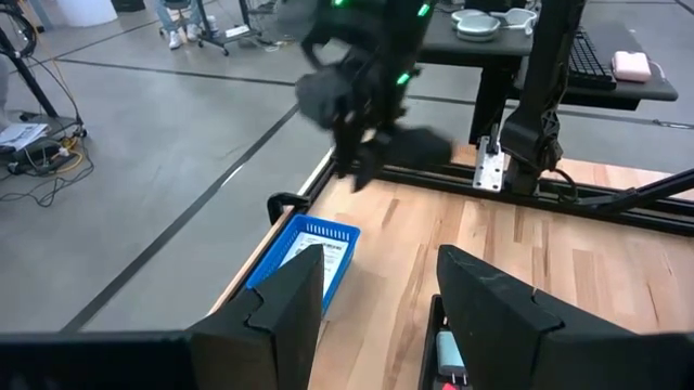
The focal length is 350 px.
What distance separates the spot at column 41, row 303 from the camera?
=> 1.60 metres
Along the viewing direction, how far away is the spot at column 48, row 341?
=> 0.03 metres
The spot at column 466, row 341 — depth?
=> 0.09 metres
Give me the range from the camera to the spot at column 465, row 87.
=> 2.95 metres
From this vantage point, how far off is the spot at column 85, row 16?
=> 4.73 metres
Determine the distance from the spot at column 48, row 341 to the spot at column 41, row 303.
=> 2.14 metres
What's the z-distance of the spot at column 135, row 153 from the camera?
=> 2.54 metres
